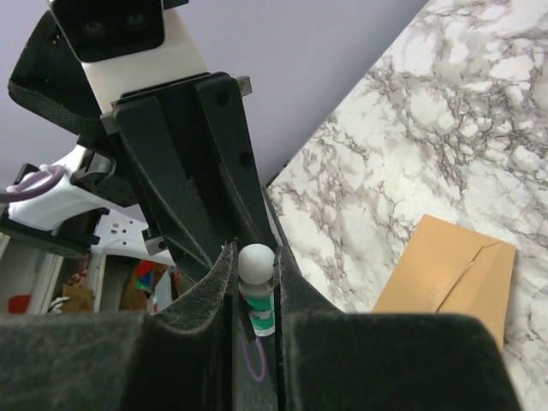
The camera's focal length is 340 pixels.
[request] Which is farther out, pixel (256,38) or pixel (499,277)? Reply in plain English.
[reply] Farther: pixel (256,38)
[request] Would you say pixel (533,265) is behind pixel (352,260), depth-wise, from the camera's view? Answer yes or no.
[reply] no
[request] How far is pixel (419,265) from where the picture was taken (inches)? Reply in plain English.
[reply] Roughly 17.9 inches from the viewpoint.
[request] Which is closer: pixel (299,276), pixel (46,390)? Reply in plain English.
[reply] The nearer one is pixel (46,390).
